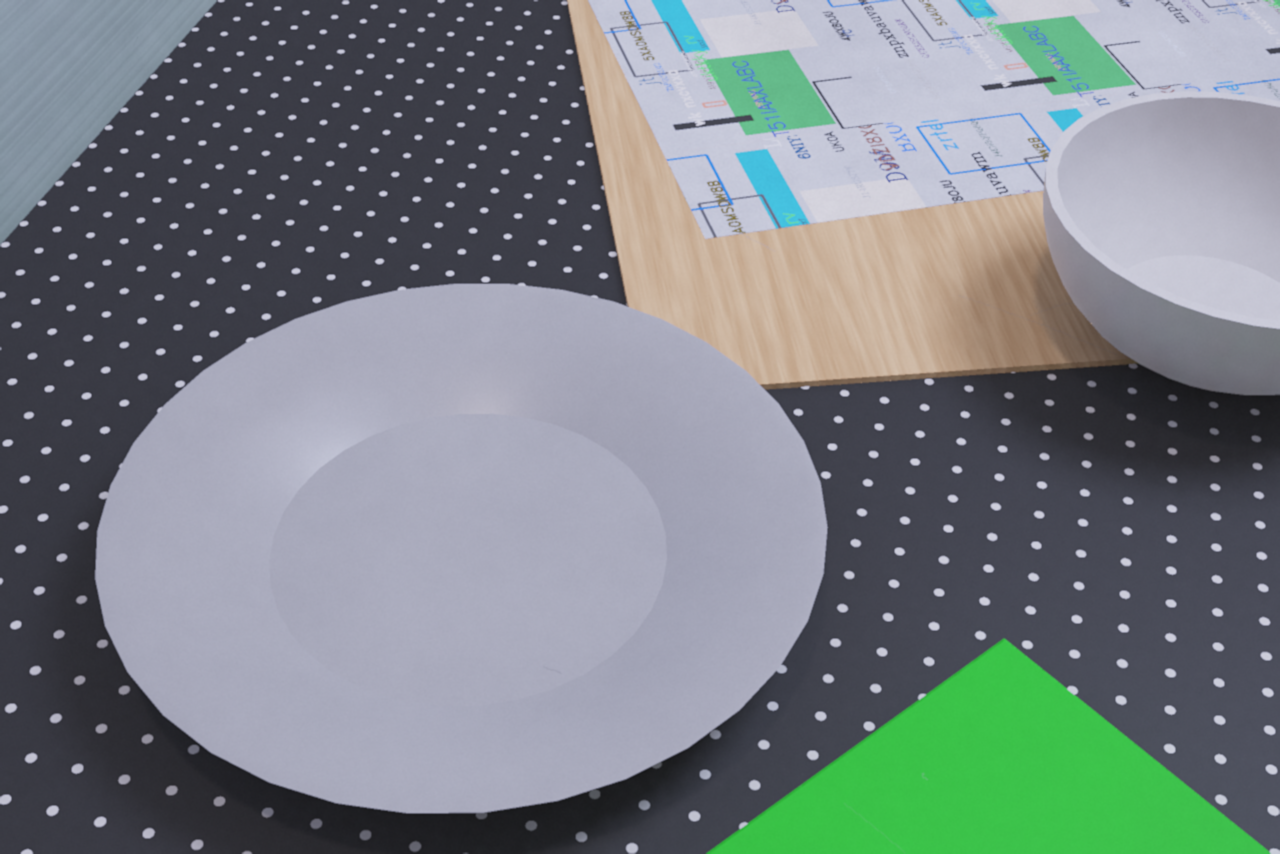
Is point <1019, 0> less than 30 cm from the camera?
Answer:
no
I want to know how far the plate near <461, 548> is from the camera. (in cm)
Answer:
Its depth is about 37 cm.
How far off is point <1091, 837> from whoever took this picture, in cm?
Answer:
30 cm or so.
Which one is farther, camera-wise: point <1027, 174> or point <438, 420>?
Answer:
It would be point <1027, 174>.
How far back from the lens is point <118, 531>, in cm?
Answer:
That's 36 cm.
